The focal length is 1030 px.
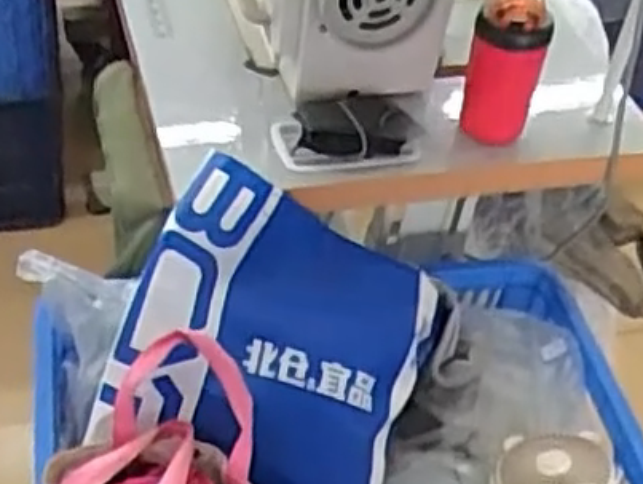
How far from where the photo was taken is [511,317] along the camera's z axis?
114.9 cm

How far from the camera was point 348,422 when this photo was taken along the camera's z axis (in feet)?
3.080

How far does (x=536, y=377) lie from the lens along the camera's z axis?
1.131 meters

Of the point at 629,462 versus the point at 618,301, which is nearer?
the point at 629,462

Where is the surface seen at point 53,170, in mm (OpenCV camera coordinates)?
(-483, -129, 1835)

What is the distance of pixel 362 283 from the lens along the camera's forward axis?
1014mm

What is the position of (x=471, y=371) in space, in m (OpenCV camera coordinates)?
(0.160, 0.138, 1.100)

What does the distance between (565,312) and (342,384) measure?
332 millimetres

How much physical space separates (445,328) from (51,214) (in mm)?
1077

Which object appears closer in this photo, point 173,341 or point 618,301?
point 173,341

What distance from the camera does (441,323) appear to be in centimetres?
110.0

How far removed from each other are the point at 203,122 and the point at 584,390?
1.692 feet

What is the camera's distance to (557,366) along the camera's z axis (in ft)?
3.709

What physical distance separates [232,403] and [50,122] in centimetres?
101.4

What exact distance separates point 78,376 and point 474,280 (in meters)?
0.461

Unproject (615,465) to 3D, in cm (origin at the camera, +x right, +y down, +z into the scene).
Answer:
(29.2, 22.3, 102.6)

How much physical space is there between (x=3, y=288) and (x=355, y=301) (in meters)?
0.967

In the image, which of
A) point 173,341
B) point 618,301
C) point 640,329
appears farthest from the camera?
point 640,329

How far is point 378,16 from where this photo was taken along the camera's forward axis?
0.977 metres

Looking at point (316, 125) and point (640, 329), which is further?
point (640, 329)

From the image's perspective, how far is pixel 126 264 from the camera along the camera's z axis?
1029 mm

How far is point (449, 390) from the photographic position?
1085 millimetres

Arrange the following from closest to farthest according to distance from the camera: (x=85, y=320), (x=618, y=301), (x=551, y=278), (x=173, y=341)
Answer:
(x=173, y=341), (x=85, y=320), (x=551, y=278), (x=618, y=301)
